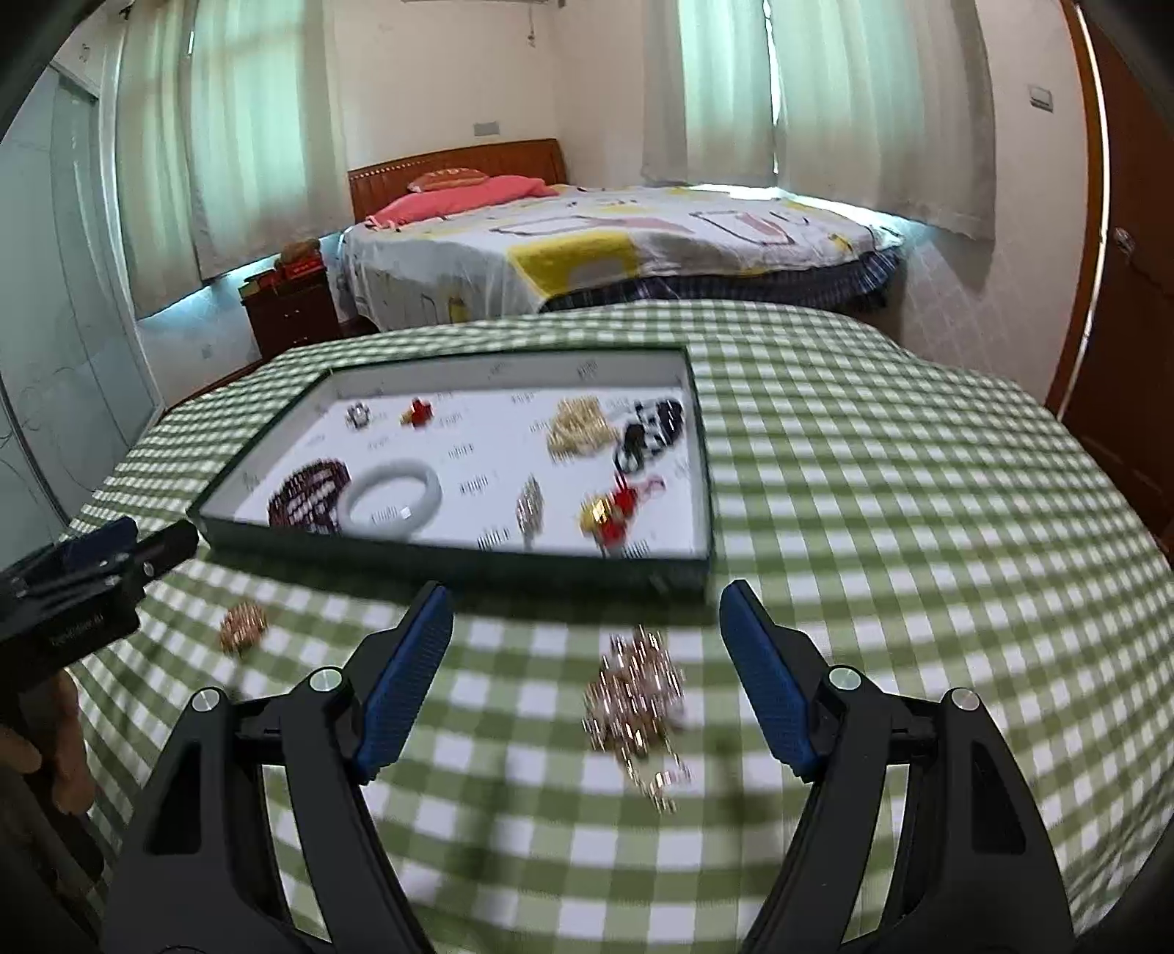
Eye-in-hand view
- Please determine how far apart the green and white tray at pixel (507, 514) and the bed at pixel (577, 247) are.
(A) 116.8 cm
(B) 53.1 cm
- B
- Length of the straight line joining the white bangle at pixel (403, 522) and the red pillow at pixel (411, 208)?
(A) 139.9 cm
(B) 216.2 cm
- B
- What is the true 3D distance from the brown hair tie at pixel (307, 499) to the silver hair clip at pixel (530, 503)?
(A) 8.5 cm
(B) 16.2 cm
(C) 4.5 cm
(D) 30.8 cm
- B
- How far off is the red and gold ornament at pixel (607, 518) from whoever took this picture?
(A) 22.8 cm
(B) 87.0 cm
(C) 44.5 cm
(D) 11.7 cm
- A
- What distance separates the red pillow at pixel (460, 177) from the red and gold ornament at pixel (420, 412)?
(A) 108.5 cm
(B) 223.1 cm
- B
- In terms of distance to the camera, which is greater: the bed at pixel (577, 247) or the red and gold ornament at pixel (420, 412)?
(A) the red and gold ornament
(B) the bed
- B
